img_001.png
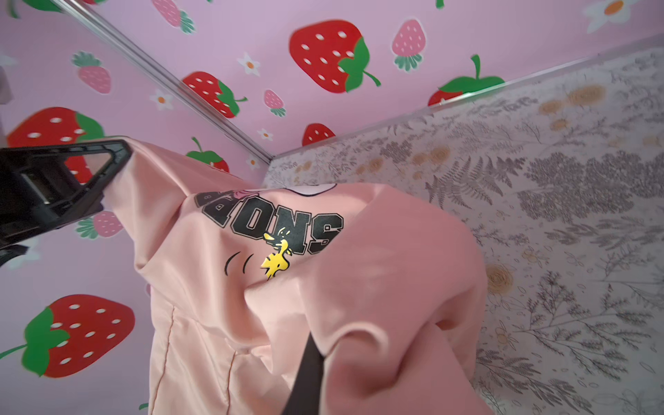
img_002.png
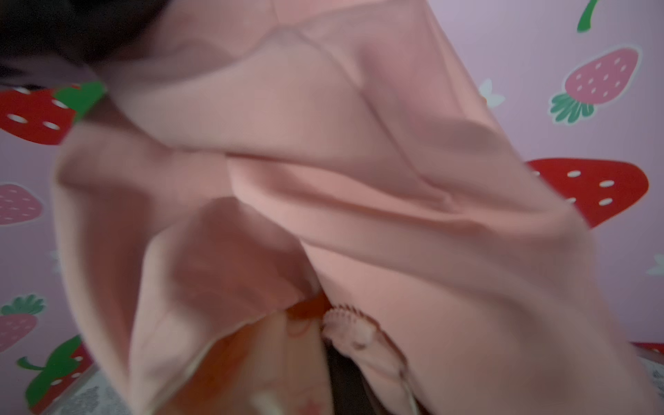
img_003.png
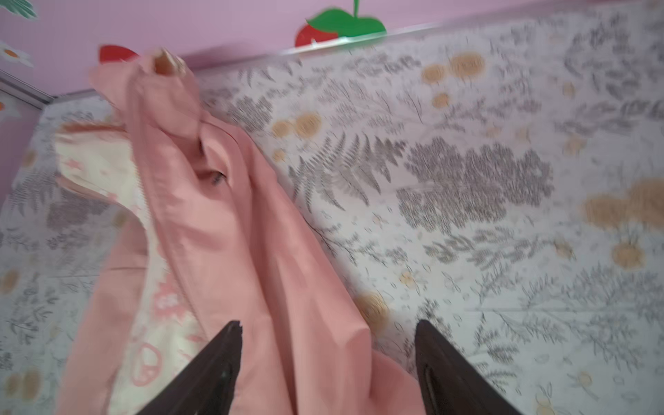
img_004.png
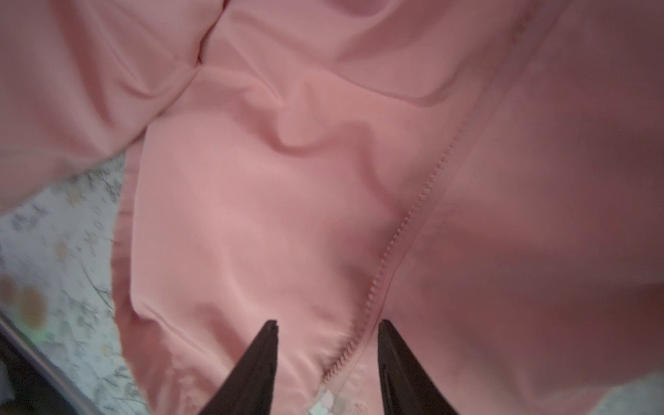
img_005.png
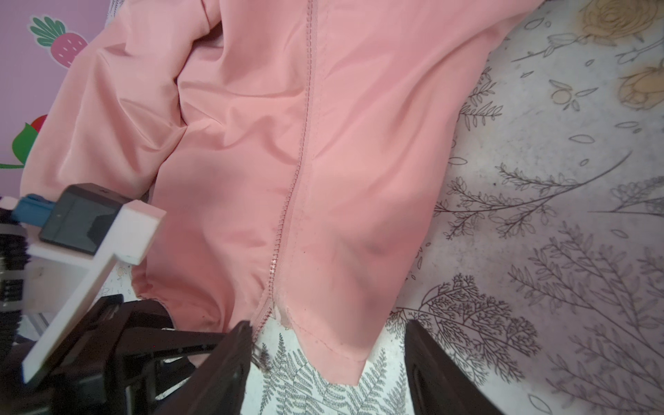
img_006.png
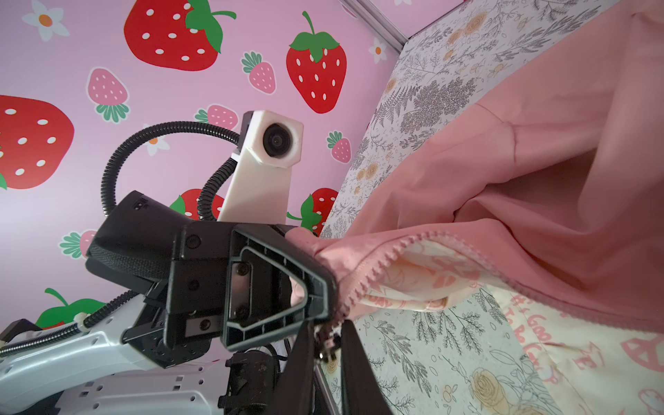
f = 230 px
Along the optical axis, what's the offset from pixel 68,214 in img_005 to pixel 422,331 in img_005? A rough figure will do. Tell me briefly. Roughly -4 cm.
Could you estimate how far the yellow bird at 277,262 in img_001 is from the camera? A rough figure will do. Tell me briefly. I'd say 18 cm.
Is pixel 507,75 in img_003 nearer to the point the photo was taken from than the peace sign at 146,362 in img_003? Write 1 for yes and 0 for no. 0
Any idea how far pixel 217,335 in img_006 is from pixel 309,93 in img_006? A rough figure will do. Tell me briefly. The distance is about 59 cm.
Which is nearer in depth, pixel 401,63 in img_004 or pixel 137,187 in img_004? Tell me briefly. Looks like pixel 401,63 in img_004.
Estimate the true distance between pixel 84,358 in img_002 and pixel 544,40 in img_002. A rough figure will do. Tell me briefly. Roughly 102 cm in a straight line.
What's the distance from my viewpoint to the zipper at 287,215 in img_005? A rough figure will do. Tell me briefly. Depth: 17 cm.
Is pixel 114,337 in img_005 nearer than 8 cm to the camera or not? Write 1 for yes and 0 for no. 0
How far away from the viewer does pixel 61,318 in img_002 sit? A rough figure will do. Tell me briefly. Depth: 47 cm.
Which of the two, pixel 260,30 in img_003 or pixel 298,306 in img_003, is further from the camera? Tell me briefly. That would be pixel 260,30 in img_003.
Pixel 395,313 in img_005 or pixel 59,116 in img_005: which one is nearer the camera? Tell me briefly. Pixel 395,313 in img_005, by the look of it.
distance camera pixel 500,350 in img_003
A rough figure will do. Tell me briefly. I'd say 21 cm.
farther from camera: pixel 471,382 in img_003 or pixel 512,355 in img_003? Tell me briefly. Pixel 512,355 in img_003 sits farther back.
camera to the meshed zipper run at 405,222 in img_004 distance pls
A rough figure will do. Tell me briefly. Close to 12 cm.
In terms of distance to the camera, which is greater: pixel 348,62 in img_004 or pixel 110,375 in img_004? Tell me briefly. Pixel 110,375 in img_004 sits farther back.
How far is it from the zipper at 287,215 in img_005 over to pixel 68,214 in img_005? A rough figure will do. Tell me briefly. 12 cm or so.
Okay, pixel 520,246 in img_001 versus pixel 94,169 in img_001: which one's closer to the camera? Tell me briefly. Pretty sure it's pixel 94,169 in img_001.
